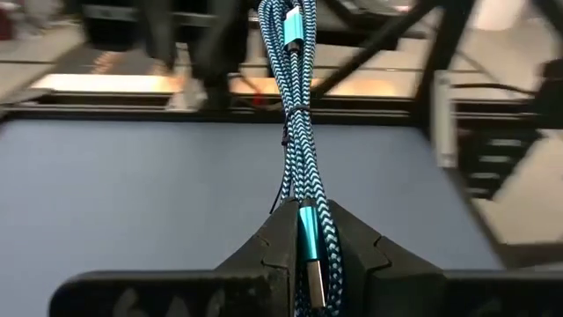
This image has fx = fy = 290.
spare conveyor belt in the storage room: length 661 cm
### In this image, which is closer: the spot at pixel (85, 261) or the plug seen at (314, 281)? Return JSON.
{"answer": "plug seen at (314, 281)"}

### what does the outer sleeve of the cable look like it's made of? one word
Fabric

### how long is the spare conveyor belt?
The spare conveyor belt is 661 cm long.

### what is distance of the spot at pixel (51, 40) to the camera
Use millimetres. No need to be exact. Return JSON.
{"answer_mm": 2846}

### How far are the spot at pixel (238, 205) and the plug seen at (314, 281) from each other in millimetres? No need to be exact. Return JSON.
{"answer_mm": 298}

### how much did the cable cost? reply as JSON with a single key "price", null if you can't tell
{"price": null}

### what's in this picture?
A bundled blue and white braided cable is held in a black gripper above a flat grey surface, with a blurry frame and equipment behind it.

